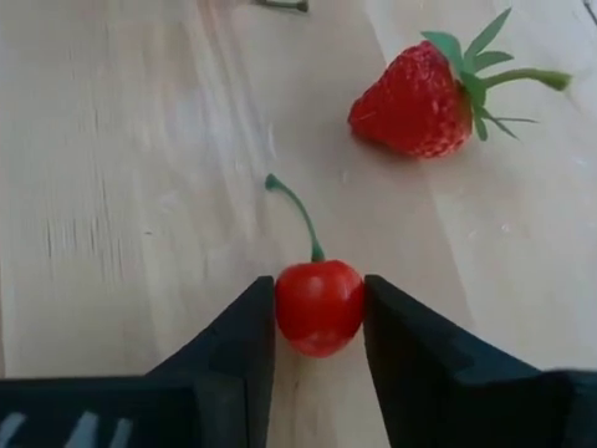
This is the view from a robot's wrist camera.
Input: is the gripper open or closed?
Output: partly open, around an object
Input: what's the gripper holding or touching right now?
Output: a red cherry with a green stem
Input: The glossy red cherry seen at (317, 305) is how far from the camera? Answer in a sentence.
Output: The glossy red cherry seen at (317, 305) sits 9.6 cm from the camera.
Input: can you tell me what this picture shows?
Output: a black gripper has its fingers around a red cherry on a pale wooden surface, with a strawberry lying nearby.
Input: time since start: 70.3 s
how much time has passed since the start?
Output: it's been 70.3 seconds since the start.
